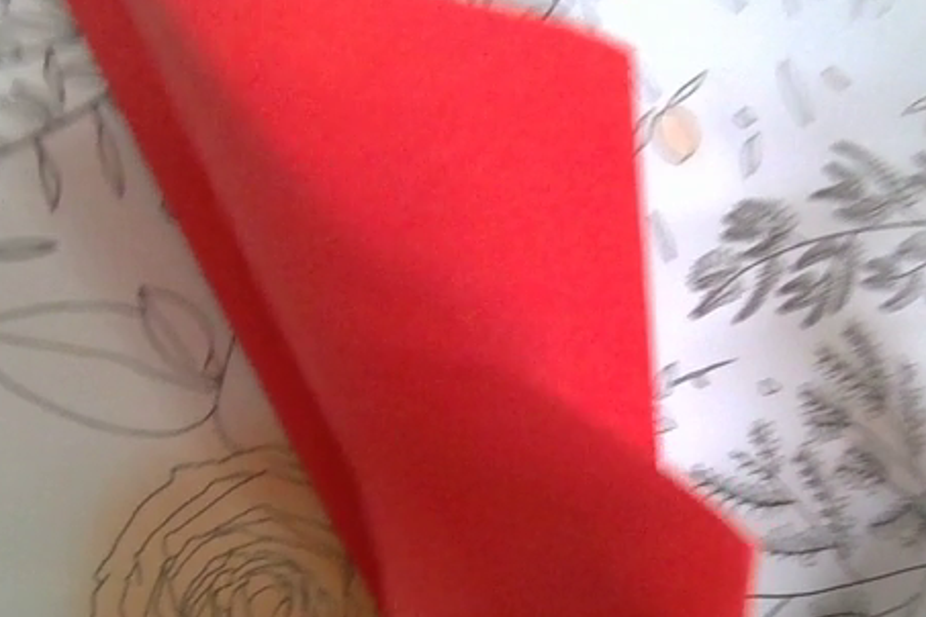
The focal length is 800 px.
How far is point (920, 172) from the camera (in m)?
0.18
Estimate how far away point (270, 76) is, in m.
0.08
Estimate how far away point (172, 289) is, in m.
0.09
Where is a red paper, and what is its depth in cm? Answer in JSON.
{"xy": [391, 166], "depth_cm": 8.1}
